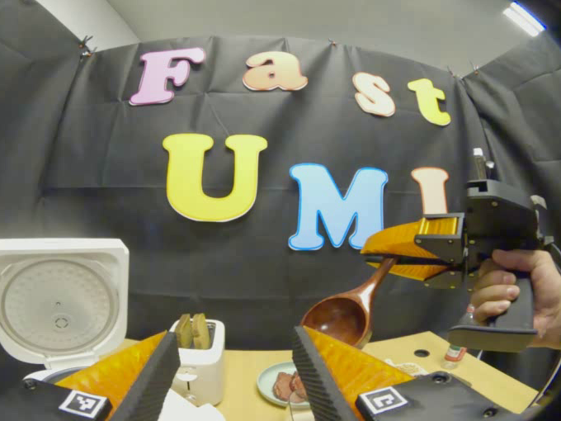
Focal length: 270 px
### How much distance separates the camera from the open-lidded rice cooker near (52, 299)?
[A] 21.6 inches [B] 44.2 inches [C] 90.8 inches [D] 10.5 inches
[D] 10.5 inches

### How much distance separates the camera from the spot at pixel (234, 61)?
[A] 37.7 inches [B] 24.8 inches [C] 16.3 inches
[A] 37.7 inches

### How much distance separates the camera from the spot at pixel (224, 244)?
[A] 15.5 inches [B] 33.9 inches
[B] 33.9 inches

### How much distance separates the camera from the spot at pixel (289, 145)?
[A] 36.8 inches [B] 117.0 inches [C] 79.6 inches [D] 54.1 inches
[A] 36.8 inches

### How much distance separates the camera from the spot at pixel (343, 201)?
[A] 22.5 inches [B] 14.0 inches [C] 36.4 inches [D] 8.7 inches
[C] 36.4 inches

